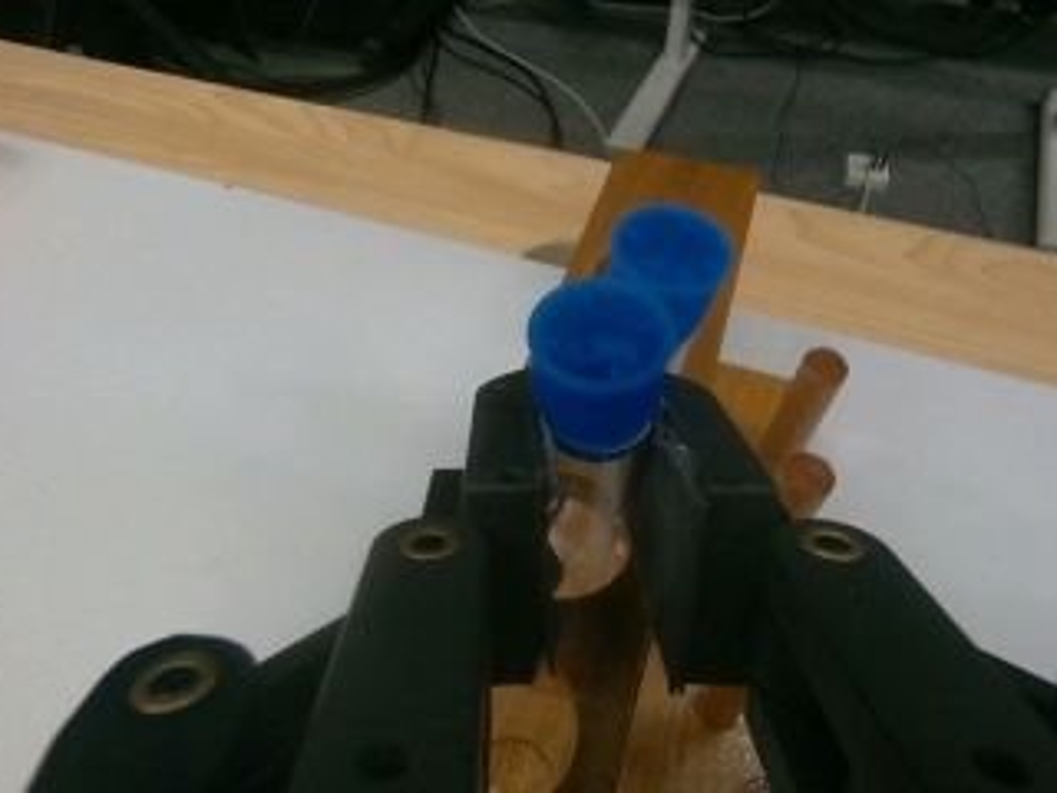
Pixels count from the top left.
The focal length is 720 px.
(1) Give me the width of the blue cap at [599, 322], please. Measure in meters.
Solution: 0.013 metres
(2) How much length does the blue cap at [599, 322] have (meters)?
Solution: 0.019 metres
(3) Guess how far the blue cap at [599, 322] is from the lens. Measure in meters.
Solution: 0.074 metres
